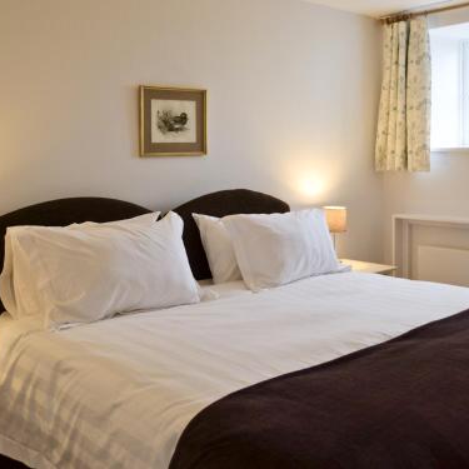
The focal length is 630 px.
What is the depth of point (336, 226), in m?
3.990
